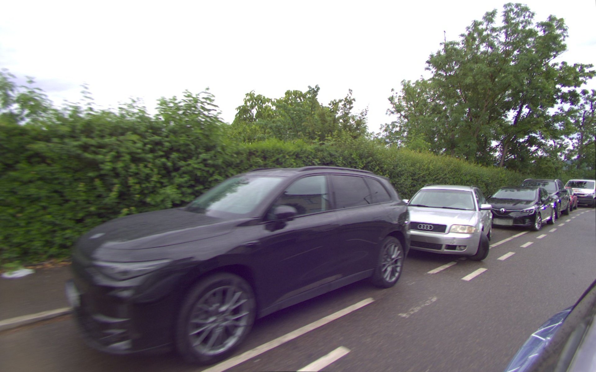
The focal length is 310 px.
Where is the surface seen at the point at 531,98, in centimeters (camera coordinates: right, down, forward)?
(1682, -573, 2183)

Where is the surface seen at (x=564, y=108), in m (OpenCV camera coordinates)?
(20.21, -5.37, 23.04)

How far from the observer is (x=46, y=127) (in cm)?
520

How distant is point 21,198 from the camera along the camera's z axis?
191 inches

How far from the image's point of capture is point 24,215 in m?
4.85

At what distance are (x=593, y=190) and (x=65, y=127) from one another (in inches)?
1159

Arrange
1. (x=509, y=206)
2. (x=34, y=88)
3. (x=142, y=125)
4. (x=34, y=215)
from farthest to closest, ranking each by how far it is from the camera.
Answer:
(x=509, y=206), (x=34, y=88), (x=142, y=125), (x=34, y=215)

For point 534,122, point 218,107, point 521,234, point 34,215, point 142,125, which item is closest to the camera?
point 34,215

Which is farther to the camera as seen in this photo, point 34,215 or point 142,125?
point 142,125

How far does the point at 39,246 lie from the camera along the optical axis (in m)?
4.91

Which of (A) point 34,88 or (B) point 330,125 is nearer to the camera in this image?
(A) point 34,88

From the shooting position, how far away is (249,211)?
3.07 metres

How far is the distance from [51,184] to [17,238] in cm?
90

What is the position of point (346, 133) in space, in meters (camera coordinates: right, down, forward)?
(1.95, -1.78, 11.50)

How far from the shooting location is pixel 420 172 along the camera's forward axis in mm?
13044

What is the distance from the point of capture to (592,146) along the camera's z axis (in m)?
34.4

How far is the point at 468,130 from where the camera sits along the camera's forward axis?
27.4 m

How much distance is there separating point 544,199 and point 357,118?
23.6ft

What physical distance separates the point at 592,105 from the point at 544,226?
37235 millimetres

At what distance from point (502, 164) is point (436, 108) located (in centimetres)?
667

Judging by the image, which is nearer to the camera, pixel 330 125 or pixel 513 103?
pixel 330 125

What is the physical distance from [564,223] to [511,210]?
3.58 meters

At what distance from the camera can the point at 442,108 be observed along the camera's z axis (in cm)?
2595
